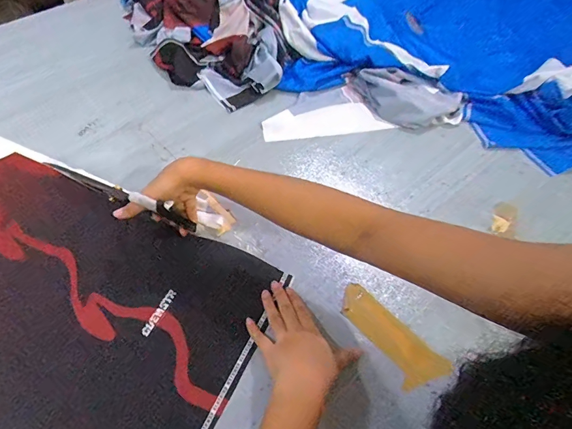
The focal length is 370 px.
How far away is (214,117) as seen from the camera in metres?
0.694

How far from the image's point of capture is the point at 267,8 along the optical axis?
2.628ft

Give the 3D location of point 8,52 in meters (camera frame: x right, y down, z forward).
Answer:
(-0.765, -0.446, 0.953)

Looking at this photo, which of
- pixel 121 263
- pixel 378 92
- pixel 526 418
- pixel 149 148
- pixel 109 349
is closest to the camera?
pixel 526 418

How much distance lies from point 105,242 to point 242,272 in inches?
8.12

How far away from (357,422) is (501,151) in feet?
1.700

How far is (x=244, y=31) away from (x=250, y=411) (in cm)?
74.3

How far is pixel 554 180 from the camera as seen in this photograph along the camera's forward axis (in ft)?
2.049

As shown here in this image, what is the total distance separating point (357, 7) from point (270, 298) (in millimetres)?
648

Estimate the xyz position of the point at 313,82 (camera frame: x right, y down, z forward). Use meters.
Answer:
(0.053, -0.267, 0.755)

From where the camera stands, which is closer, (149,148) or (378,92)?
(149,148)

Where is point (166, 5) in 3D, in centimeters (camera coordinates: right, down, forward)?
(-28.2, -49.1, 84.7)

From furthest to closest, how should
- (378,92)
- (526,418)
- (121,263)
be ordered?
(378,92)
(121,263)
(526,418)

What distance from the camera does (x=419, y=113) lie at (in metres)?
0.693

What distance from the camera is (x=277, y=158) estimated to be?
25.62 inches

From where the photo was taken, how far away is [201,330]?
1.494 ft

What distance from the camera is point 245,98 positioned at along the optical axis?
2.369ft

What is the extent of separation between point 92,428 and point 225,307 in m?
0.197

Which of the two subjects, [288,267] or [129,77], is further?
[129,77]

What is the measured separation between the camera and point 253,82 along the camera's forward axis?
2.416 feet

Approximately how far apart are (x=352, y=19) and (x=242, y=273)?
0.607 m

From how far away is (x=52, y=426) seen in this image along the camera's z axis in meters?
0.392

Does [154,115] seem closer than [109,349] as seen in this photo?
No
